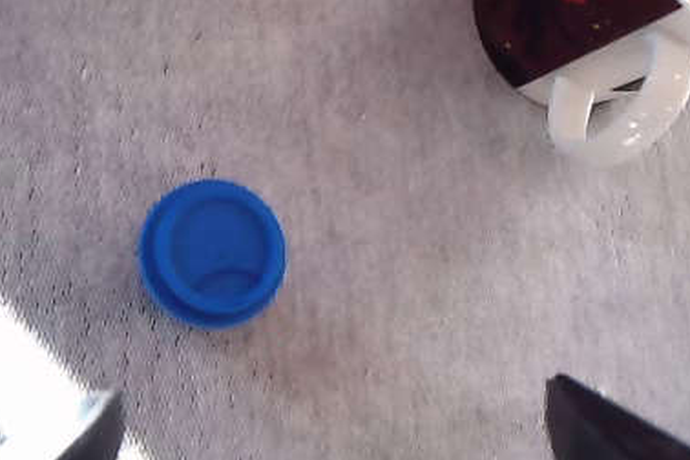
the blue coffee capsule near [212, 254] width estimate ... 0.037m.
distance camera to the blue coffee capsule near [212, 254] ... 0.202m.
